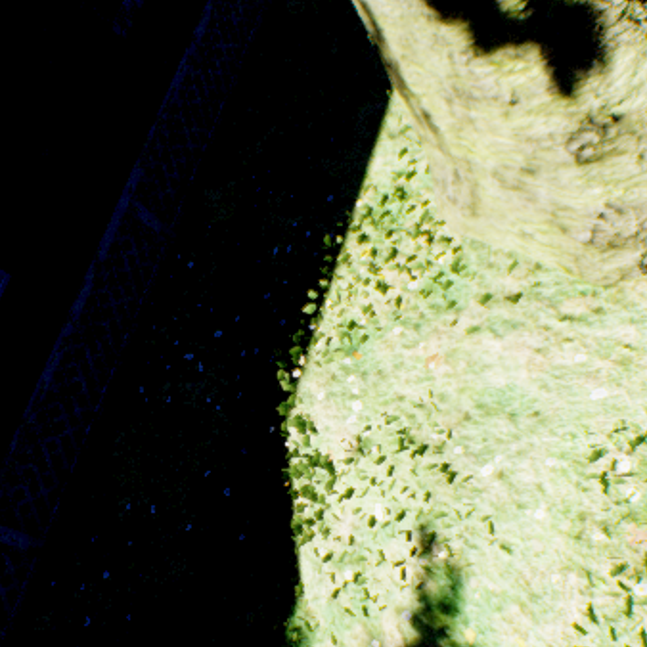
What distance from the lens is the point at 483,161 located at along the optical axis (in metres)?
4.73

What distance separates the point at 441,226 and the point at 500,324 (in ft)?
3.93

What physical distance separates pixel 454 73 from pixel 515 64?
407 millimetres

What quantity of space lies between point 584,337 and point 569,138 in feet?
4.02

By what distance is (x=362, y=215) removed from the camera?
20.7 feet

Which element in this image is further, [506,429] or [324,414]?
[324,414]

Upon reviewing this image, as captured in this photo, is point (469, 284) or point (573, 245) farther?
point (469, 284)

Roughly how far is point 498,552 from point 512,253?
2308 millimetres

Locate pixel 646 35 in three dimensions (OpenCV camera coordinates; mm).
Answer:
(1578, -1386, 3675)

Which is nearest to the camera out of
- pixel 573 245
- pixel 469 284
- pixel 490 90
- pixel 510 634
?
pixel 510 634

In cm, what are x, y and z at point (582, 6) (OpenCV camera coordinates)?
(127, -155, 369)

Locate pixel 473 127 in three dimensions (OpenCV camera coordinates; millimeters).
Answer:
(943, -1228, 4517)

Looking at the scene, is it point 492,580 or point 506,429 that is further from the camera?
point 506,429

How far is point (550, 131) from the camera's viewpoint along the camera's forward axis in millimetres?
4094

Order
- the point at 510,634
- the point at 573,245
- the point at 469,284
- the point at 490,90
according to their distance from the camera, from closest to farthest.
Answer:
the point at 510,634 < the point at 490,90 < the point at 573,245 < the point at 469,284

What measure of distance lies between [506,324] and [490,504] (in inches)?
54.0

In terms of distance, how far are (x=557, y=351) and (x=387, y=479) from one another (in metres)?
1.44

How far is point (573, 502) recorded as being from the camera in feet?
12.3

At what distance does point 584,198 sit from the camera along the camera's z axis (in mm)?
4222

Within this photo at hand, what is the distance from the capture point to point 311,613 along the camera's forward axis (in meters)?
4.76

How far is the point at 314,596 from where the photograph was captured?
4.75 meters

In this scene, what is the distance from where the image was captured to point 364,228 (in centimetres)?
630

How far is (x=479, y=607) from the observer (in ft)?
12.7
